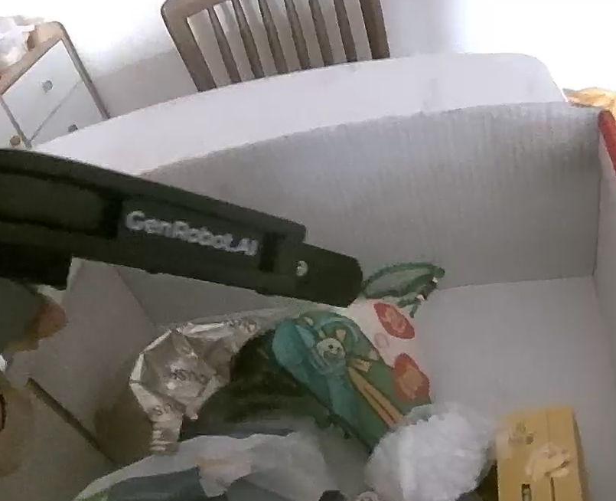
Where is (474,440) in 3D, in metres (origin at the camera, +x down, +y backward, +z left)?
(0.071, -0.199, -0.062)

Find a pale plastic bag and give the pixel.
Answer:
[201,487]

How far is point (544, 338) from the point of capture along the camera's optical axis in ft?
0.88

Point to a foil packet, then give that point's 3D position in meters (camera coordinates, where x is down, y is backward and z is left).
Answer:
[189,364], at (0.052, -0.267, 0.058)

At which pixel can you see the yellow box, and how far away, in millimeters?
(540,467), 180 millimeters

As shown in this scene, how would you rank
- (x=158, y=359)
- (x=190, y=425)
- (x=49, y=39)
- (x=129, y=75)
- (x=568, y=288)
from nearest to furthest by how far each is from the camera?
(x=190, y=425)
(x=158, y=359)
(x=568, y=288)
(x=49, y=39)
(x=129, y=75)

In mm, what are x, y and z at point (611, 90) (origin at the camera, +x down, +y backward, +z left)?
(-415, -1184, -688)

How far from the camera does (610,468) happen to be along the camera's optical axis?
0.681ft

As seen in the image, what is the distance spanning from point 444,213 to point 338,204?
2.08 inches

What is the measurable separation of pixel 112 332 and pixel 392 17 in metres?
1.09

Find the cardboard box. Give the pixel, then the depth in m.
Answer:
[415, 188], 0.274 m

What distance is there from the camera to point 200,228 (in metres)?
0.13

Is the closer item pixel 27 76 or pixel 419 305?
pixel 419 305

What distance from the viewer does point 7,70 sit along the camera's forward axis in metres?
1.20

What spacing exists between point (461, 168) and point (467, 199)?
0.73 inches

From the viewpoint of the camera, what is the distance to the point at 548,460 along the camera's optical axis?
18.0 cm

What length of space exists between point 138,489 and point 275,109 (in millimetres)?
410

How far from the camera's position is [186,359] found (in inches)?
10.53

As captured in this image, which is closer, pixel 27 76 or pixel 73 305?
pixel 73 305

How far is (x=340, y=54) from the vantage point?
3.980 ft

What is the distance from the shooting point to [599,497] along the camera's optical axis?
0.656ft
